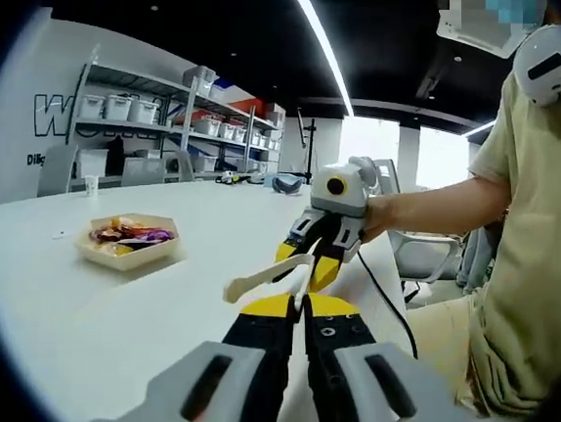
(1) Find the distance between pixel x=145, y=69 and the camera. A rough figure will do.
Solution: approx. 191 cm
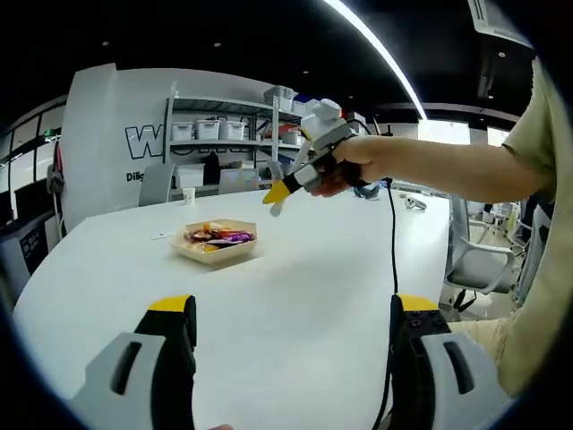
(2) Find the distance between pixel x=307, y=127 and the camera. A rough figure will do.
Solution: approx. 28 cm
